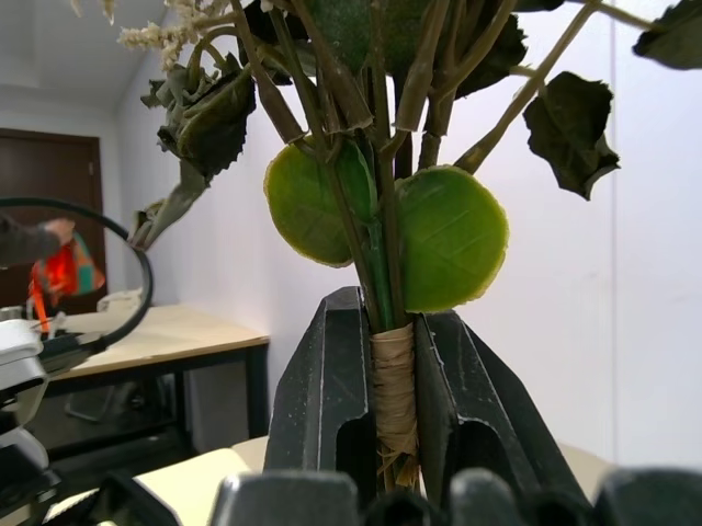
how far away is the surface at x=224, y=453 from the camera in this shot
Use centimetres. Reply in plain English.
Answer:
The z-distance from the camera to the surface at x=224, y=453 is 67.3 centimetres.
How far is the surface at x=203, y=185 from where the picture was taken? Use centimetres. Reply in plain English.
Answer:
From the viewpoint of this photo, the surface at x=203, y=185 is 11.2 centimetres away.
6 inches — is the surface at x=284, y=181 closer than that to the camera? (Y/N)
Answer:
Y
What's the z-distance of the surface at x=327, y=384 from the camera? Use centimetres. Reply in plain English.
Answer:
In this image, the depth of the surface at x=327, y=384 is roughly 6.4 centimetres.
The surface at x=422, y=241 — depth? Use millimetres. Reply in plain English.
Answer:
The surface at x=422, y=241 is at a depth of 79 millimetres.
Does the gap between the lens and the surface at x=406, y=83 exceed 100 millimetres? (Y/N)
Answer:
N
